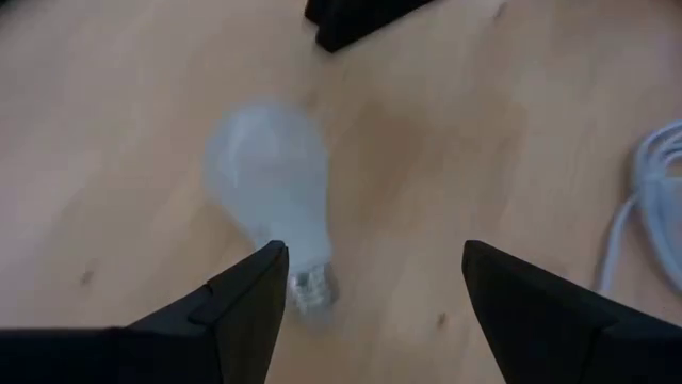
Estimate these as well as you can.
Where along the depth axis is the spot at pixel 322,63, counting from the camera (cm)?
23.6 centimeters
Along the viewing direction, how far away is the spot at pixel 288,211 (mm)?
160 millimeters
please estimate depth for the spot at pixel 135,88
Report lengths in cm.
21.4 centimeters
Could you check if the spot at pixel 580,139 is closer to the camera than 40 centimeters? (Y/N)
Y
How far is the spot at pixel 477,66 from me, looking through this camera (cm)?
24.8 centimeters
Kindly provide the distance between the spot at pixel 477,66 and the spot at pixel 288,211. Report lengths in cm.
18.1 centimeters
